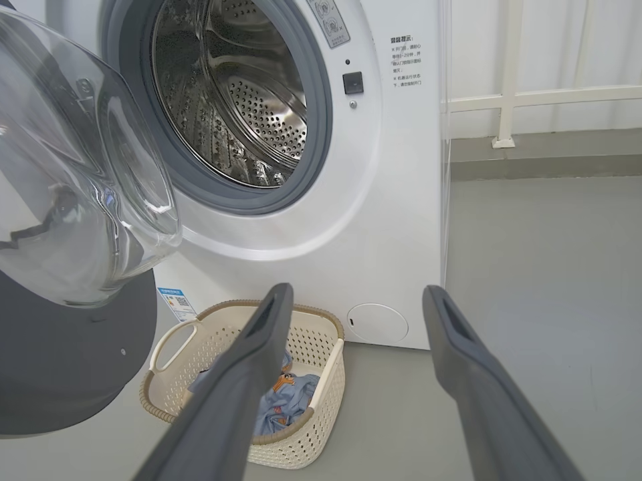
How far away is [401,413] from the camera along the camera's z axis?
0.505 m

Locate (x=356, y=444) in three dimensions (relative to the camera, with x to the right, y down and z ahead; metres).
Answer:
(0.051, 0.295, 0.483)

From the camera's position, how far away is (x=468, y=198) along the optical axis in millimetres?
994

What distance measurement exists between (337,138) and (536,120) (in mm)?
1061

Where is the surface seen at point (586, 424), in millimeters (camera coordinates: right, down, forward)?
(364, 254, 426)

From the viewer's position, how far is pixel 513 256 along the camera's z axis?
2.424ft

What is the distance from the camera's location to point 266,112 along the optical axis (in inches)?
28.63

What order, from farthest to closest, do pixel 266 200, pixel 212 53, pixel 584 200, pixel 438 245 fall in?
pixel 584 200
pixel 212 53
pixel 266 200
pixel 438 245

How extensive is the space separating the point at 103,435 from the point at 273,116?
0.671 metres

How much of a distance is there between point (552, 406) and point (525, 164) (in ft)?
2.601

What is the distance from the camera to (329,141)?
0.414m

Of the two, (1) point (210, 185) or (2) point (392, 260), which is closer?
(2) point (392, 260)

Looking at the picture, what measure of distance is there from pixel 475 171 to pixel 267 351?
114.1 centimetres

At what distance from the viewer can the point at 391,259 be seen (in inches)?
18.27

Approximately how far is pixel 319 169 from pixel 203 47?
41.6 centimetres

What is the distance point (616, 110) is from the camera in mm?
1010

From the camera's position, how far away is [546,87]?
3.286ft

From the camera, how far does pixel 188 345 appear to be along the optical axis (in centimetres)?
57.2

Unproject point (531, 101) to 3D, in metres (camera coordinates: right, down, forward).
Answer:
(0.667, -0.444, 1.003)

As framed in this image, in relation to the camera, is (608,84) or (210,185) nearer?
(210,185)

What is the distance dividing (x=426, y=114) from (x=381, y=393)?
0.431 meters

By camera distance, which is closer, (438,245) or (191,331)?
(438,245)

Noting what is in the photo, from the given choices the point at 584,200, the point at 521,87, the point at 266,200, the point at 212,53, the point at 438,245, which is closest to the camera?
the point at 438,245
